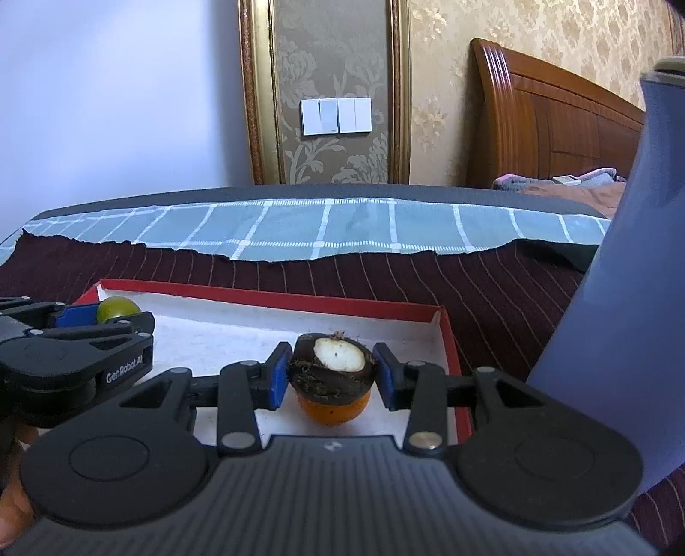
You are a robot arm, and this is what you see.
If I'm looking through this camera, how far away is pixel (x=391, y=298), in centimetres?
Around 27.6 centimetres.
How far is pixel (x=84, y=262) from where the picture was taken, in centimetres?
35.0 centimetres.
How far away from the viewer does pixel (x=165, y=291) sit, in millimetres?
Depth: 251 millimetres.
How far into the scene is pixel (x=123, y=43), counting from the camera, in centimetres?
Estimated at 54.6 centimetres.
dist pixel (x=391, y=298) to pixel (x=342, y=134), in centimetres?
approx 59.4 centimetres
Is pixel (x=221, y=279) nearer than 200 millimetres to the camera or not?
No.
